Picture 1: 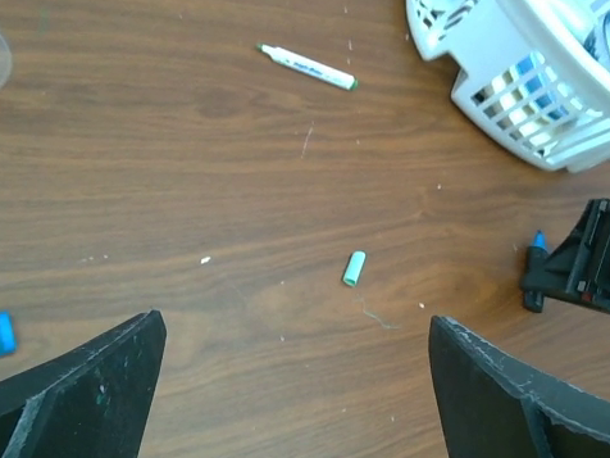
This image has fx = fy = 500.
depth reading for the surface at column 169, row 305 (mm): 373
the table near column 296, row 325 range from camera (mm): 414
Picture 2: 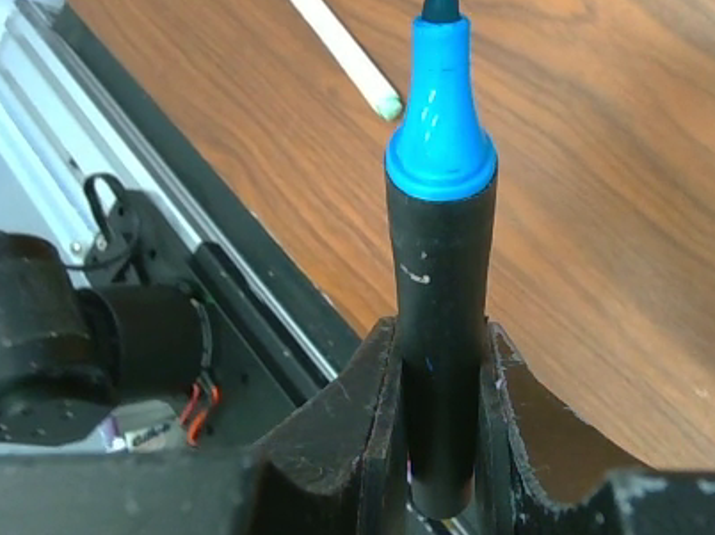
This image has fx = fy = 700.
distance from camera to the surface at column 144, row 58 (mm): 453
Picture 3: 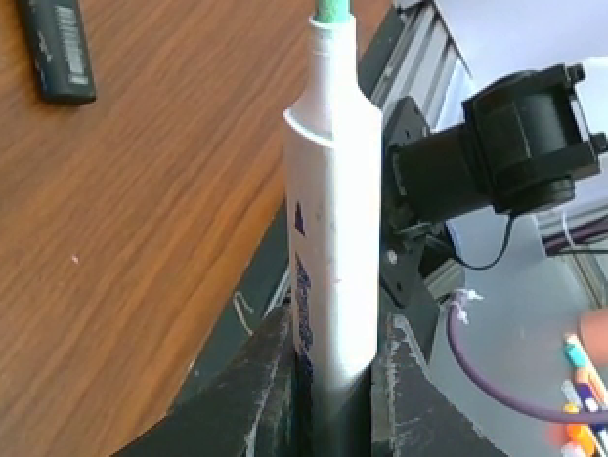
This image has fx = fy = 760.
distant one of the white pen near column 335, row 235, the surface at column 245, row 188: surface at column 245, row 188
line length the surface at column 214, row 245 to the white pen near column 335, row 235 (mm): 277
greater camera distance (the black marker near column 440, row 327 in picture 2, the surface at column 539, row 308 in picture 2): surface at column 539, row 308 in picture 2
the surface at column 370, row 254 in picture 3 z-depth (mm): 106
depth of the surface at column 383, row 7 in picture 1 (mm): 599
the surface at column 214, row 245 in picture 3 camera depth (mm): 374
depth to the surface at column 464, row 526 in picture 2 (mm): 314
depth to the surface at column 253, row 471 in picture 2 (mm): 39
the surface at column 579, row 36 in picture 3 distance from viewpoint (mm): 746
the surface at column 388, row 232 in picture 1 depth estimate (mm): 490
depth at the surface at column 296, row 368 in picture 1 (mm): 401
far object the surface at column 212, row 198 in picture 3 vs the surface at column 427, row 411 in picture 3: surface at column 212, row 198 in picture 3
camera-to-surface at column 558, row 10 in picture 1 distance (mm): 637
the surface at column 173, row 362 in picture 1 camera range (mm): 361
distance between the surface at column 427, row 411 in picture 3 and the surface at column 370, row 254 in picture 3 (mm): 23
